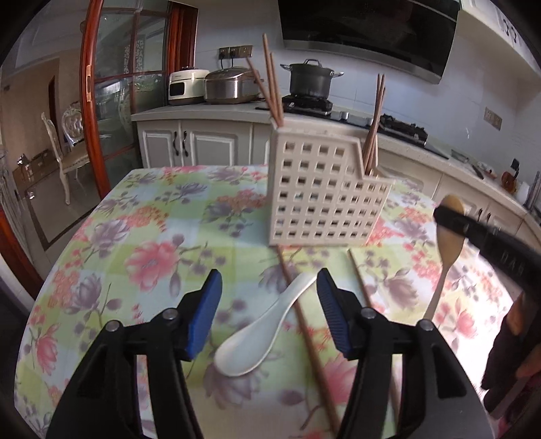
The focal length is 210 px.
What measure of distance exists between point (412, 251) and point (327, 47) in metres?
1.13

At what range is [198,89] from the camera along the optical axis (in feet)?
3.19

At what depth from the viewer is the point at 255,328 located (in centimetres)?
17.7

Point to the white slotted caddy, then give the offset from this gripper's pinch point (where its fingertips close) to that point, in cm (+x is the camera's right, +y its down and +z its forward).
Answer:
[321,196], offset (5.7, -6.3, 9.2)

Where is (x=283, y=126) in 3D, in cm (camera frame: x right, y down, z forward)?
(1.8, -12.2, 24.7)

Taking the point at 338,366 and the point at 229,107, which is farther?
the point at 229,107

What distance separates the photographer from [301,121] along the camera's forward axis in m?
0.24

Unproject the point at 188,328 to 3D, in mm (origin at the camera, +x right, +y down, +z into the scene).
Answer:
(-33, 43, 72)

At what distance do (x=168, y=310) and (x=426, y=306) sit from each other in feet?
0.92

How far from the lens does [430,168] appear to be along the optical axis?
1.844ft

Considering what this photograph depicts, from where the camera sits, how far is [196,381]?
0.13 metres

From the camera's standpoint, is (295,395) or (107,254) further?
(107,254)

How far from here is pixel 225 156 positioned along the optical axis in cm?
86.6

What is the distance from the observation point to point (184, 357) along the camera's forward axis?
6.2 cm

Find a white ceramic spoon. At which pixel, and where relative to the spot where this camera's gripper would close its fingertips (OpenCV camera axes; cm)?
[260,333], offset (-0.8, 6.8, 4.4)

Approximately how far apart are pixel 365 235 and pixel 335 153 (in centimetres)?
13.3

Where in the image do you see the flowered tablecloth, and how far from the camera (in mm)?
(142,236), 263 mm

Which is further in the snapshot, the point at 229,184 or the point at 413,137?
the point at 413,137

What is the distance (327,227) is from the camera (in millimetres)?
251

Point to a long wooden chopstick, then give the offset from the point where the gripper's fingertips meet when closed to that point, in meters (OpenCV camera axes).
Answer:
(306, 333), offset (0.035, 0.071, 0.046)

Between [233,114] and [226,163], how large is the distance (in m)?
0.23
